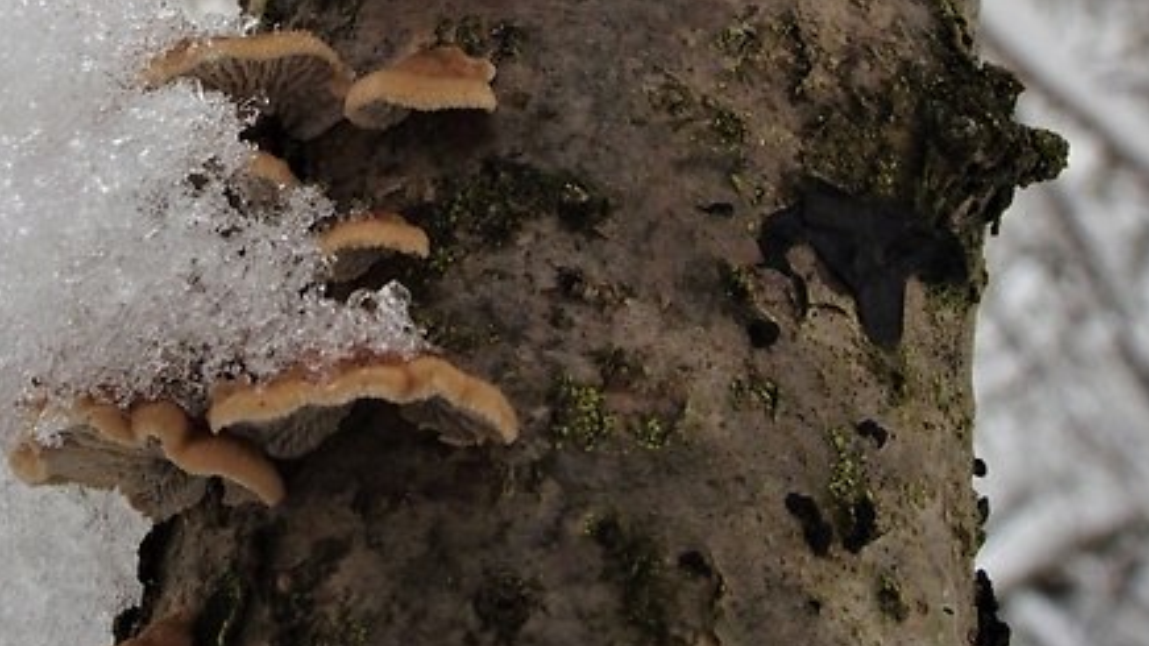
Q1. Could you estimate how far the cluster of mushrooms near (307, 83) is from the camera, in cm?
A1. Approximately 22.5 cm.

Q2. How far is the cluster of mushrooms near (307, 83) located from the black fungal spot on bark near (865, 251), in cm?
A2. About 5.2 cm.

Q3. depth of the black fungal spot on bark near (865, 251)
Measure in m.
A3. I'd say 0.217 m.

